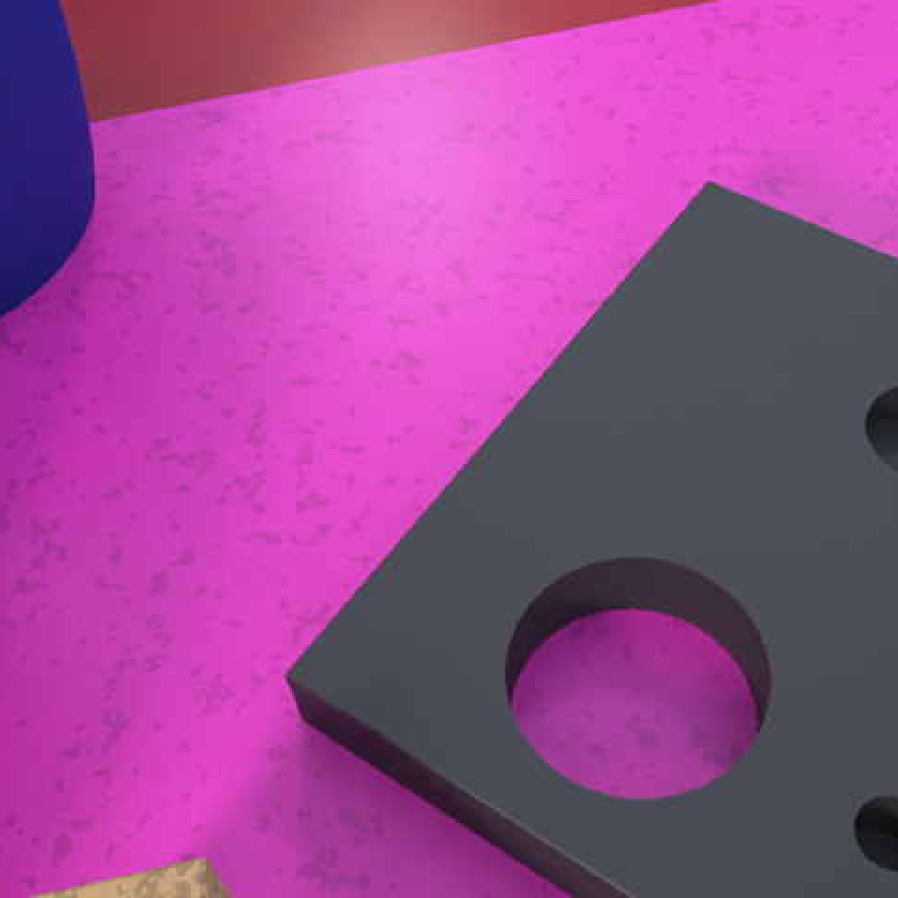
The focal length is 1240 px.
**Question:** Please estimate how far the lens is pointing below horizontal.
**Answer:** 53°.

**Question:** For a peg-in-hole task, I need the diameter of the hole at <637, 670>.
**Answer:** 0.05 m.

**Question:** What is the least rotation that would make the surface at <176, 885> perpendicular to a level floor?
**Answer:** 90°.

